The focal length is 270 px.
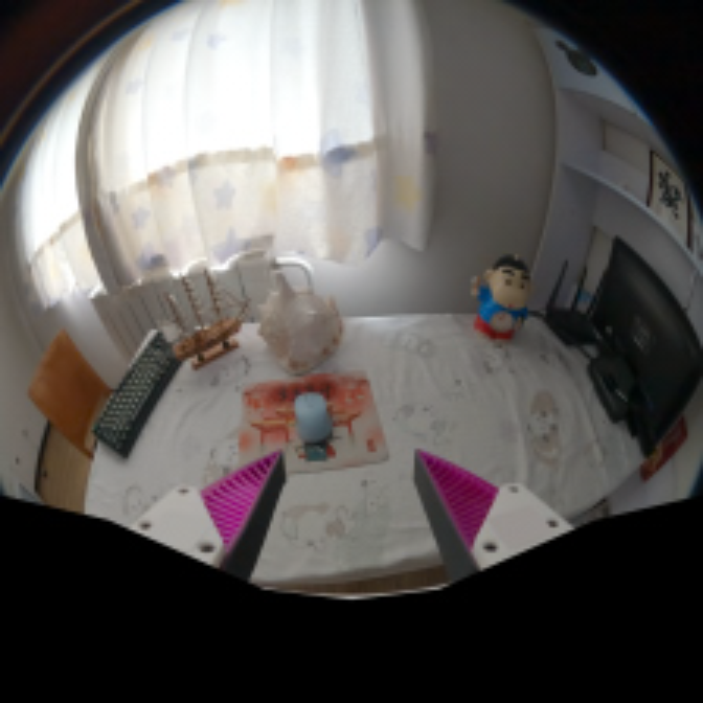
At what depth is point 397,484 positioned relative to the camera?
0.41 metres

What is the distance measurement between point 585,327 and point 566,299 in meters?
0.33

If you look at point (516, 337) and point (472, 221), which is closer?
point (516, 337)

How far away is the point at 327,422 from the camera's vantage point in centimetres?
46.5

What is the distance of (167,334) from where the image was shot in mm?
481

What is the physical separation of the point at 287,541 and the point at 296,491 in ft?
0.29

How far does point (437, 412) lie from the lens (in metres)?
0.51

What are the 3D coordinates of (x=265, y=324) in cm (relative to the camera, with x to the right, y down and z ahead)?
(-18.7, -5.5, 57.1)

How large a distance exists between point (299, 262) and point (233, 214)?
25.1cm

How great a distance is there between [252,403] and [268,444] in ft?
0.33

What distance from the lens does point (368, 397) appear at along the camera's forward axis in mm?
537

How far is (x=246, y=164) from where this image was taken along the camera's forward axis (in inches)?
23.11

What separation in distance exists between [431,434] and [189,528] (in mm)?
468

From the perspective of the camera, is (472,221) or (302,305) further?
(472,221)

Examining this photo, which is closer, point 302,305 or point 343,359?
point 302,305

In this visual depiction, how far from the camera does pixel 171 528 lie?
61 mm

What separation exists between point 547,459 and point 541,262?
0.73 meters

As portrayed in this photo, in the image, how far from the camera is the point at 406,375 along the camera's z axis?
57.8 cm

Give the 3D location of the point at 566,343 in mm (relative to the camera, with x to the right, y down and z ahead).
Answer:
(642, -20, 632)

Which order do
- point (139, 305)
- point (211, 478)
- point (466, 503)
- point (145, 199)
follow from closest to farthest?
point (466, 503) < point (211, 478) < point (145, 199) < point (139, 305)

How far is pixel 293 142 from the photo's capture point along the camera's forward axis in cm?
50.9

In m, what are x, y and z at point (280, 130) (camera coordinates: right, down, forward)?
(-0.173, -0.535, 0.485)

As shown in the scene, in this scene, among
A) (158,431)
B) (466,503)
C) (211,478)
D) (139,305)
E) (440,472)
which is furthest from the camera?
(139,305)
